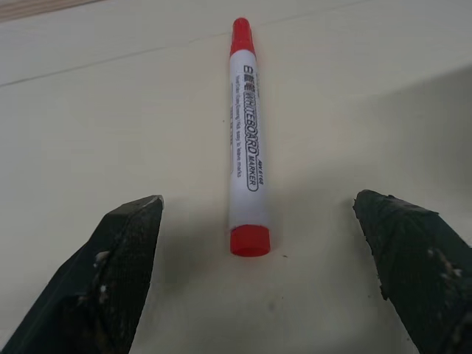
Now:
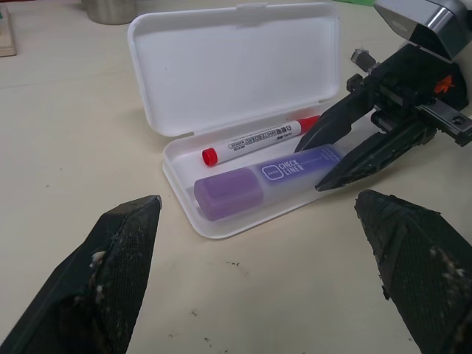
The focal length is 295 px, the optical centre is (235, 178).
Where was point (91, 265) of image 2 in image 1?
on the gripper
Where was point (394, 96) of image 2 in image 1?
out of view
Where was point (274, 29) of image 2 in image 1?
out of view
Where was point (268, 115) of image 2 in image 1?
out of view
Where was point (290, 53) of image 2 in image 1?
out of view
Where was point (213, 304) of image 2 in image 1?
out of view
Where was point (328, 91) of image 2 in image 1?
out of view
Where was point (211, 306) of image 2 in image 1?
out of view
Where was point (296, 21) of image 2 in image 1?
out of view
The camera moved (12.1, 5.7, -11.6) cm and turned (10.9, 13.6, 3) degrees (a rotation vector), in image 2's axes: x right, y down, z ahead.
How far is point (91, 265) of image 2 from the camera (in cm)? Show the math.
Same point in image 1: it moves with the camera, so can't triangulate
Depth by eye: about 6.0 cm
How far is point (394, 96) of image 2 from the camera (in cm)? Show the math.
Same point in image 1: out of view, so can't triangulate
Depth by eye: about 21.5 cm
